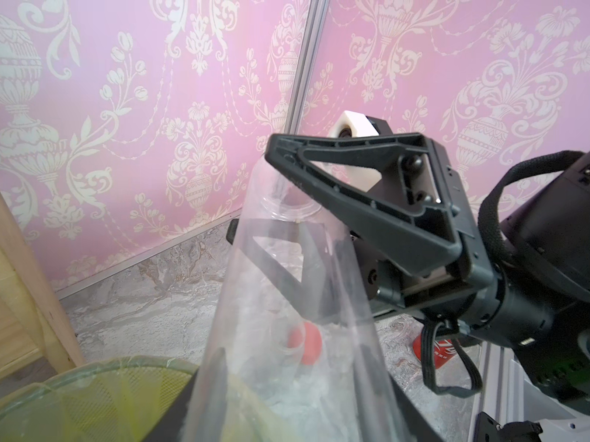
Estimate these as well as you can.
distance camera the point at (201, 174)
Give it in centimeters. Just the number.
63.7
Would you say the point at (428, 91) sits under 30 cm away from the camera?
nope
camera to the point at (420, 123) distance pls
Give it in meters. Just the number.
0.588
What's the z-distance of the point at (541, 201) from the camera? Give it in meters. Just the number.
0.138
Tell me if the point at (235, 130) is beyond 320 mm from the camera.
yep
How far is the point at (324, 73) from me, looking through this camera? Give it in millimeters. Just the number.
694
